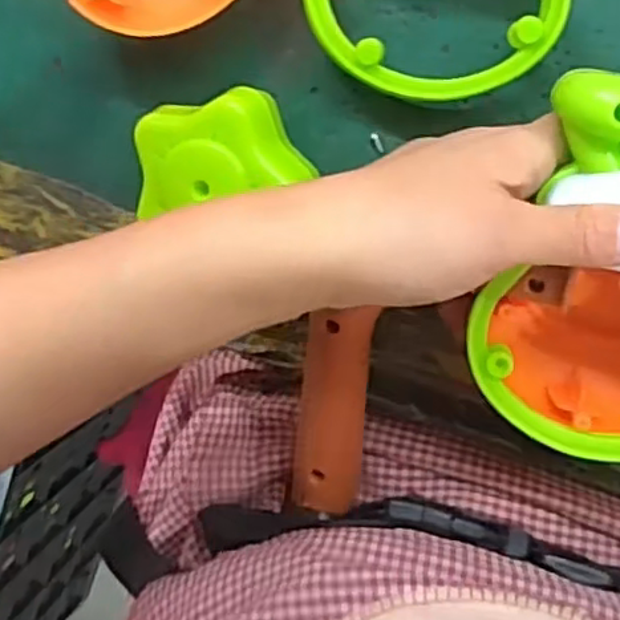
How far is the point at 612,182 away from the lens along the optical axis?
0.245 m

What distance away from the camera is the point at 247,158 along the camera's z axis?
0.279 m

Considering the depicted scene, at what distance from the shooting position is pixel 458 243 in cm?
22.3

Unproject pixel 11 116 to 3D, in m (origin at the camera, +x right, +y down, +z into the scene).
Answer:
(-0.133, -0.089, 0.359)

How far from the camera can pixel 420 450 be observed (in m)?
0.344

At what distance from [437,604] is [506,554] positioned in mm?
45

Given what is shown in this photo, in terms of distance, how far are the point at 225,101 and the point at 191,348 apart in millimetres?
93

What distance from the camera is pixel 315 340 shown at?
31.1 centimetres

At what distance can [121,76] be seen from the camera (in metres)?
0.348

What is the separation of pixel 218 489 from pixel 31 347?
16.7cm

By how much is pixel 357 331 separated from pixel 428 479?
8.3cm

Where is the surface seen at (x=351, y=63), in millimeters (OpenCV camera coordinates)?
(16, -97, 295)

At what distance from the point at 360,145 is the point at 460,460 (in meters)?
0.141

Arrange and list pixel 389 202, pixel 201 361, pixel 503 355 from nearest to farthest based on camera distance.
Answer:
pixel 389 202, pixel 503 355, pixel 201 361

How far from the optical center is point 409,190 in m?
0.228

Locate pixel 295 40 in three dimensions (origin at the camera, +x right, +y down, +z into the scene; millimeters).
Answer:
(-6, -115, 322)

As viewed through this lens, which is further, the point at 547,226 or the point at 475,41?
the point at 475,41

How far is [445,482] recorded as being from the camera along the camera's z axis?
342mm

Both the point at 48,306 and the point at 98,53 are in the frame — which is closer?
the point at 48,306

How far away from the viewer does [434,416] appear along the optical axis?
33.6cm

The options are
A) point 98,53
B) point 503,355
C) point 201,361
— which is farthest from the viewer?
point 201,361

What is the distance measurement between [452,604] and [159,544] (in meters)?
0.188
